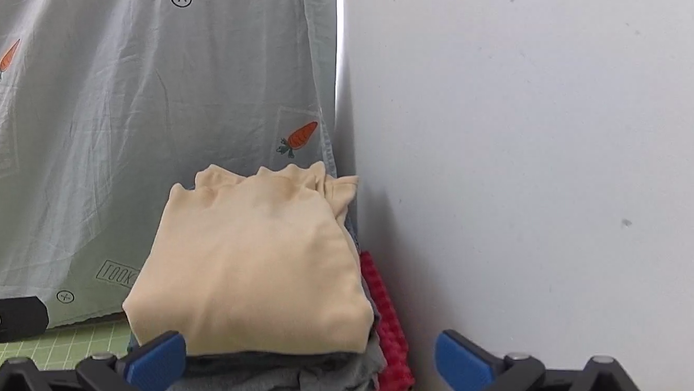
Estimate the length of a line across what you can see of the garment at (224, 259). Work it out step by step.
True size ≈ 18.5 cm
Edge pixels: (146, 261), (358, 257)
Apparent size = √((358 − 146)² + (261 − 257)²) = 212 px
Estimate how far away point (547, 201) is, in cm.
22.2
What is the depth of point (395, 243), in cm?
46.4
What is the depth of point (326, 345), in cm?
28.7
